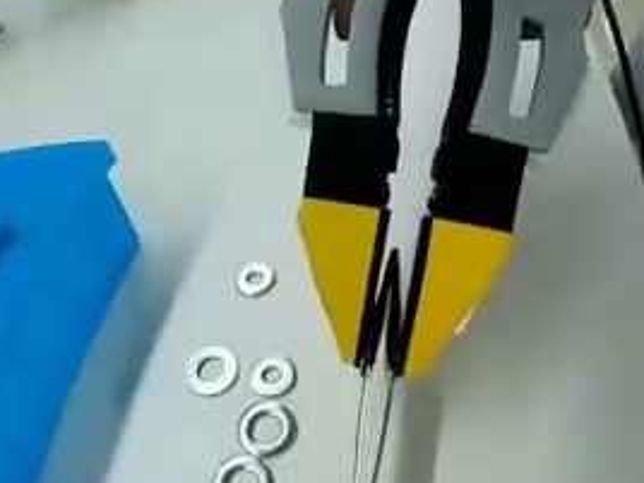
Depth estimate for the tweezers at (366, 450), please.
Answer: Estimated at 14.9 cm.
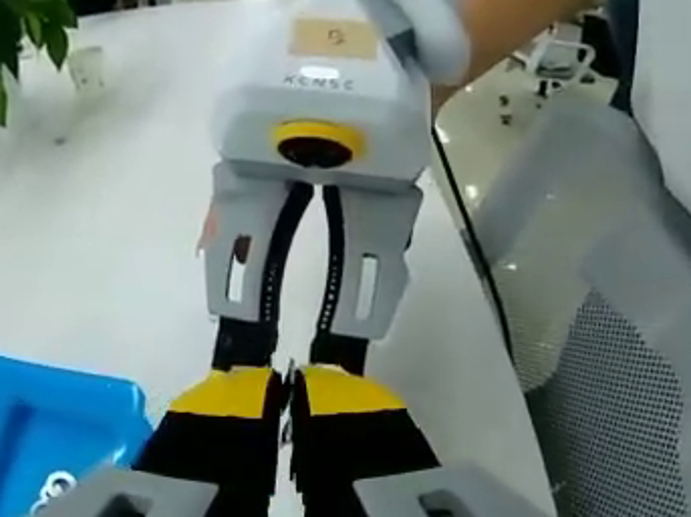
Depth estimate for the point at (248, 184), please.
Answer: Estimated at 16.7 cm.
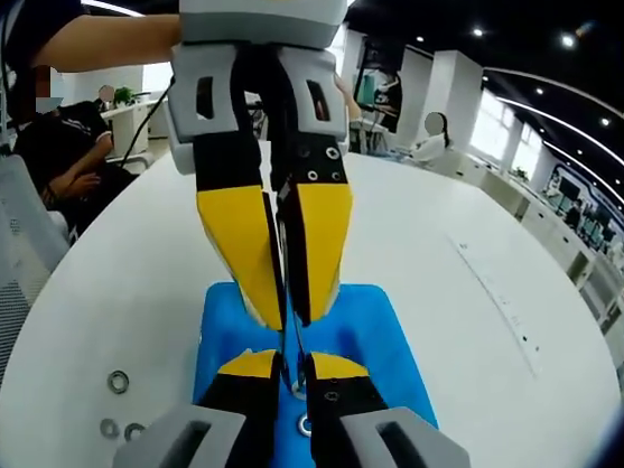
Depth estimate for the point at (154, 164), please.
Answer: Estimated at 42.4 cm.
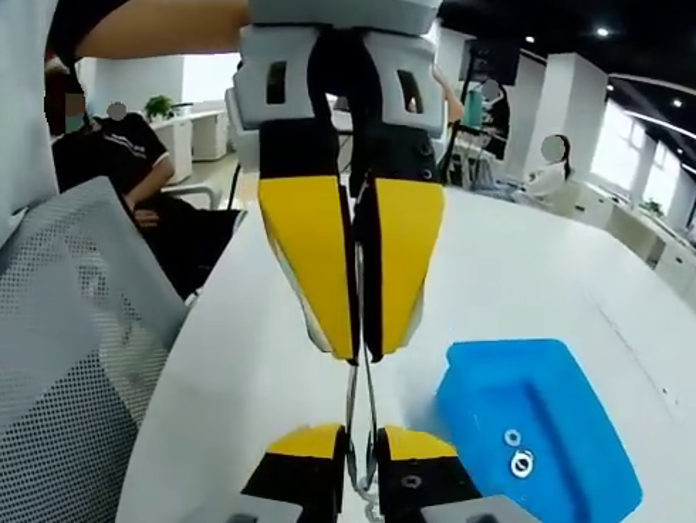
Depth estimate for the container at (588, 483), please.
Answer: Estimated at 12.4 cm.
